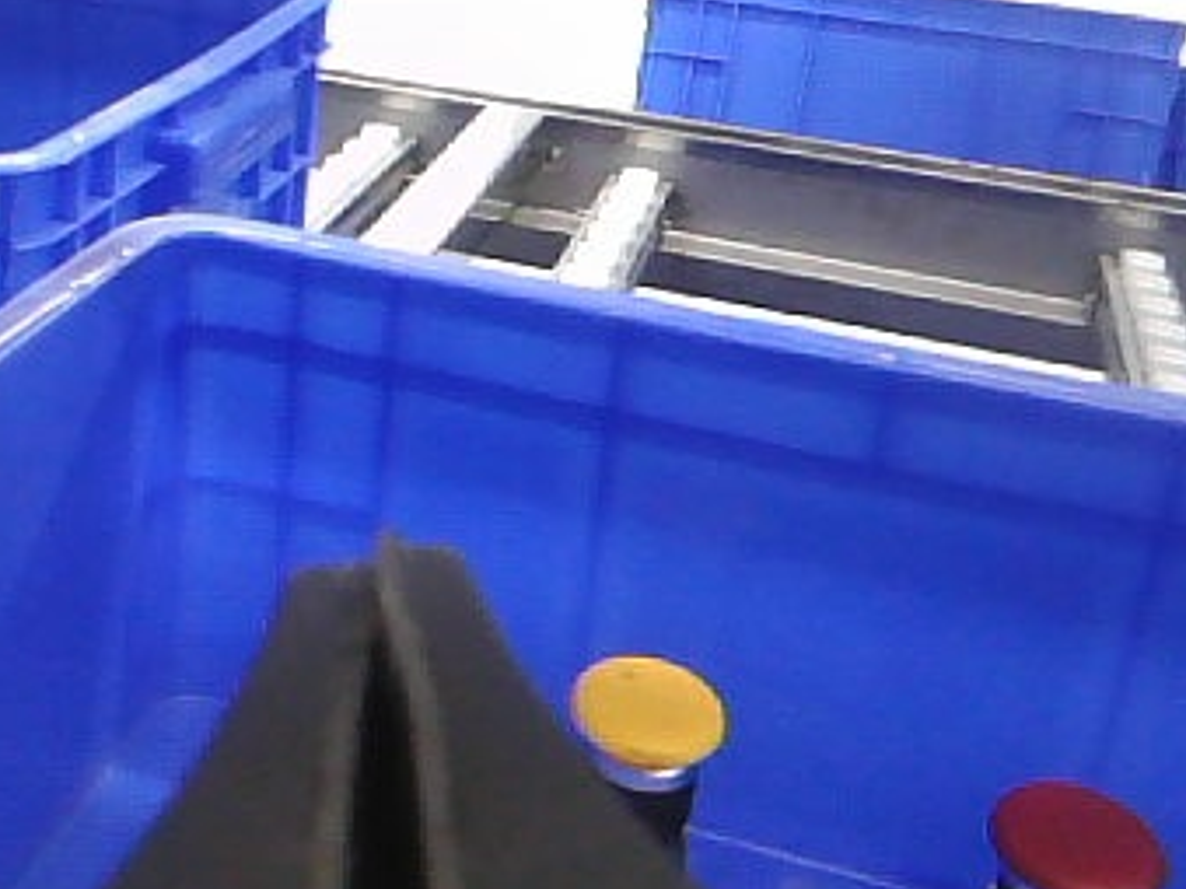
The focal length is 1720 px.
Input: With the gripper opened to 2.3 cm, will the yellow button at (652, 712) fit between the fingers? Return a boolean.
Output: false
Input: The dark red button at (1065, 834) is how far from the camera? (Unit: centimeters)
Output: 40.6 cm
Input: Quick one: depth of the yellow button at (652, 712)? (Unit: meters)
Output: 0.432 m
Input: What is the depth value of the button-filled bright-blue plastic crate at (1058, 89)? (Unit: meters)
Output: 1.391 m
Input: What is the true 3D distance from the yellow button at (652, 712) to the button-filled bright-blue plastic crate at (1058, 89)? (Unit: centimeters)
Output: 110.4 cm
